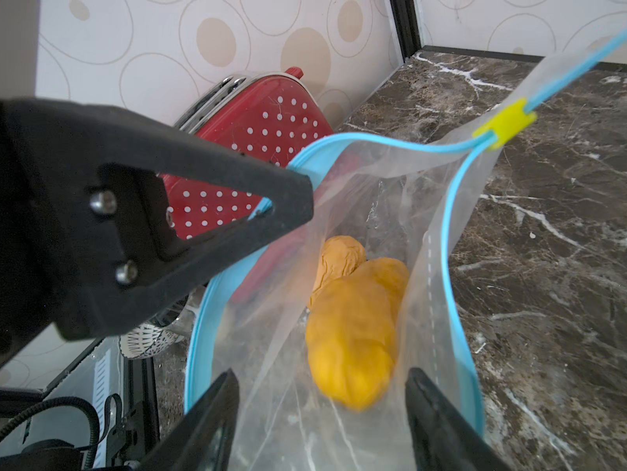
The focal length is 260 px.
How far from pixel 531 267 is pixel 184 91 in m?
0.499

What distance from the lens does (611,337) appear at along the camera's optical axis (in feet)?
0.647

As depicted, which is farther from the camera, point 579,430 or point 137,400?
point 137,400

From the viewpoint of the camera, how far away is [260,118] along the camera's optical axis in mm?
293

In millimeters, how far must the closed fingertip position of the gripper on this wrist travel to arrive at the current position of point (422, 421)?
34

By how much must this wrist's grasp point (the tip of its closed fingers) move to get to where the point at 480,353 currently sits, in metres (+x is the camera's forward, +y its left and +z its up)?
(0.137, -0.147, -0.048)

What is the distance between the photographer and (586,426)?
18.3 cm

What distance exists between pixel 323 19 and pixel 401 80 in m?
0.171

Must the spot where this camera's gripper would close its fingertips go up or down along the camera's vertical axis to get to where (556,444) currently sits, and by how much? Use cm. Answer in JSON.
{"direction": "down", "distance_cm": 9.1}

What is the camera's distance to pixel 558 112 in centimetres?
30.6

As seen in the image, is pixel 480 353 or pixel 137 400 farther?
pixel 137 400

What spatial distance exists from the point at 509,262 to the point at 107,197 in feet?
1.024

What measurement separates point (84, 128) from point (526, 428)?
11.92 inches

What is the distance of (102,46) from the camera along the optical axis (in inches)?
13.56

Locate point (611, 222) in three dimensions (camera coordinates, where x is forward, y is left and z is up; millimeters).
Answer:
(231, -271, 11)

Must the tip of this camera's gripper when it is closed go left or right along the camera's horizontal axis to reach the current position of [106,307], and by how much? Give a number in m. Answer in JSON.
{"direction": "left", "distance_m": 0.066}

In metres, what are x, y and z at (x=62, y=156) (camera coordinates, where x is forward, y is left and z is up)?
(0.068, 0.063, 0.019)

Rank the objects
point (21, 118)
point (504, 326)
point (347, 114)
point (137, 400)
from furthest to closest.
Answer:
1. point (347, 114)
2. point (137, 400)
3. point (504, 326)
4. point (21, 118)

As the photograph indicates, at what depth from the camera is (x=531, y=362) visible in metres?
0.212

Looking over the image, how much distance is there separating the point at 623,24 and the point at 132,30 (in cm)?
60.9

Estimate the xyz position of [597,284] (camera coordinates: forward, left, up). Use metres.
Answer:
(0.215, -0.240, -0.039)

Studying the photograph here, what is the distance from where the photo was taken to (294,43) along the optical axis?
45.5 cm

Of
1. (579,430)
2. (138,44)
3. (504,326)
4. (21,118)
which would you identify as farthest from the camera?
(138,44)

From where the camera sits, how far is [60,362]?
0.539 metres

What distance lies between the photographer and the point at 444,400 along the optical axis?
7.5cm

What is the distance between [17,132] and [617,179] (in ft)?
1.334

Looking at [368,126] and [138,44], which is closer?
[138,44]
